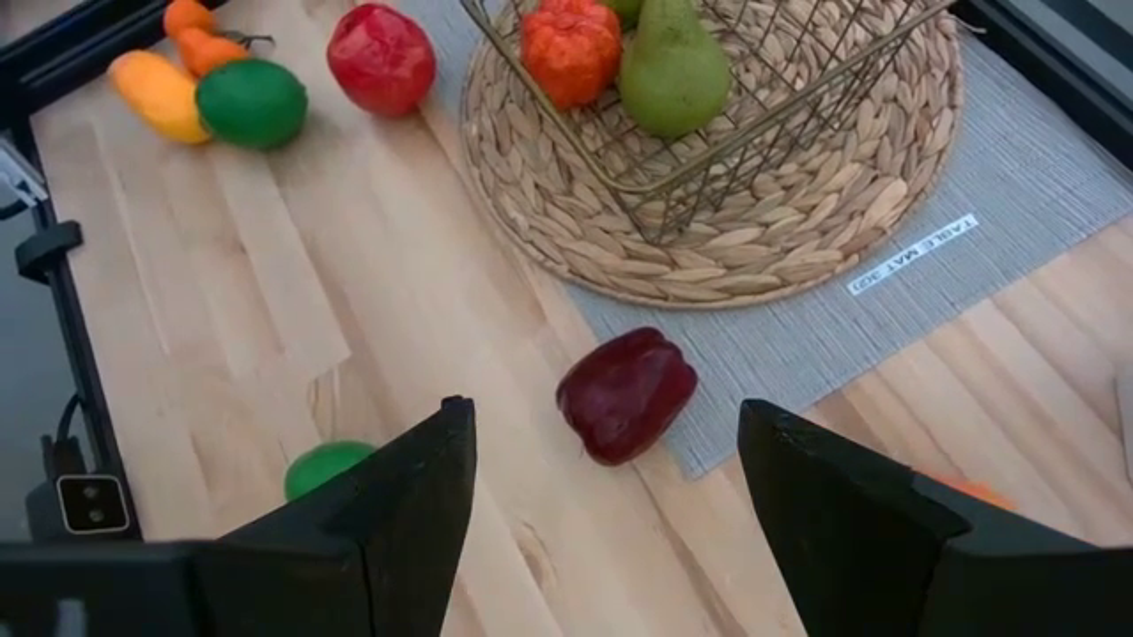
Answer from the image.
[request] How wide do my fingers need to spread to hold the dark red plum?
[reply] 0.077 m
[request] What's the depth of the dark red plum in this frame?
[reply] 0.329 m
